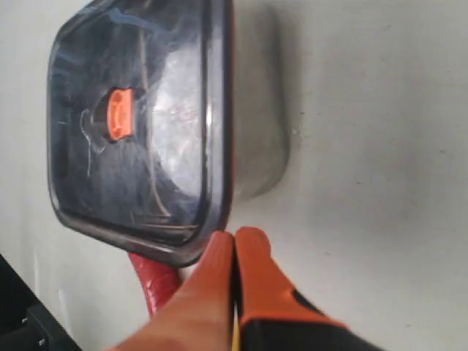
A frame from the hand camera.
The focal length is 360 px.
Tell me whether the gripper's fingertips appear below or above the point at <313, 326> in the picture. Above.
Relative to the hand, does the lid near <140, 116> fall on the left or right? Left.
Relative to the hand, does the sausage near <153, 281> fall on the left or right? Left.
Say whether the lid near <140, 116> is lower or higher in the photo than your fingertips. Higher.
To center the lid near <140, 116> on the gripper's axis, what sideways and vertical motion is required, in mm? 48 mm left, 30 mm up.
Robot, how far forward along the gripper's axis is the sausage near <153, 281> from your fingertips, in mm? Approx. 138 mm.
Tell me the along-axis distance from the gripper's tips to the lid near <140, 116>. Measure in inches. Approx. 3.1 in.
